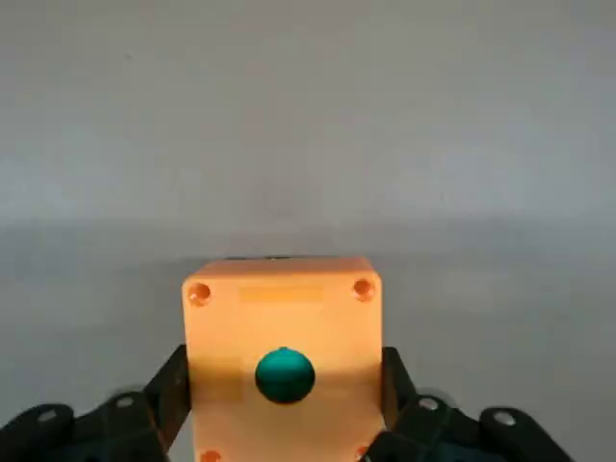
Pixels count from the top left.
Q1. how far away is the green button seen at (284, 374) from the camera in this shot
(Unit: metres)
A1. 0.140 metres

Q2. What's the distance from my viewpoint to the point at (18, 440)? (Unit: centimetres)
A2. 8.7 centimetres

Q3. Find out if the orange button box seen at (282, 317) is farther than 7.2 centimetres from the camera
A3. Yes

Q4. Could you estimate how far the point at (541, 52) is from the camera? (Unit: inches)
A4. 8.6 inches

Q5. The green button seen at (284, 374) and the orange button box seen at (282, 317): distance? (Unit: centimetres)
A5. 2.3 centimetres

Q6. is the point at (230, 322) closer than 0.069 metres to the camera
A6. No

